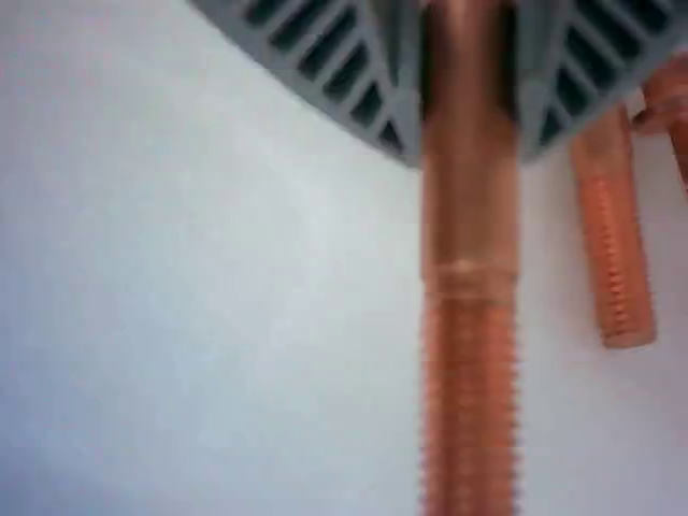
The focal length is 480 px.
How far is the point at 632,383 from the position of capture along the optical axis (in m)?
0.160

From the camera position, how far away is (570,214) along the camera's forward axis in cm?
15.5

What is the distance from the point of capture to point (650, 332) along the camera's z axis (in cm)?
14.5

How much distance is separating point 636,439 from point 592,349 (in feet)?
0.112

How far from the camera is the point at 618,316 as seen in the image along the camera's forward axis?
14.7 cm

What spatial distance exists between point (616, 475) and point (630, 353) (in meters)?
0.046

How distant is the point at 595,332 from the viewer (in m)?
0.160

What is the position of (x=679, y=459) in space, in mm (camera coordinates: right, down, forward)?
(111, 66, 159)

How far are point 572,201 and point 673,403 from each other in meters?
0.073

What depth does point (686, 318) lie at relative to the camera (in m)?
0.149

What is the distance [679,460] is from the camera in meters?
0.159

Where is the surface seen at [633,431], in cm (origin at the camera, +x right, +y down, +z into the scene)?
(9.7, 5.8, 16.3)

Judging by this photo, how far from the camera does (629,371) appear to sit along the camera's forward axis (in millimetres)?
159
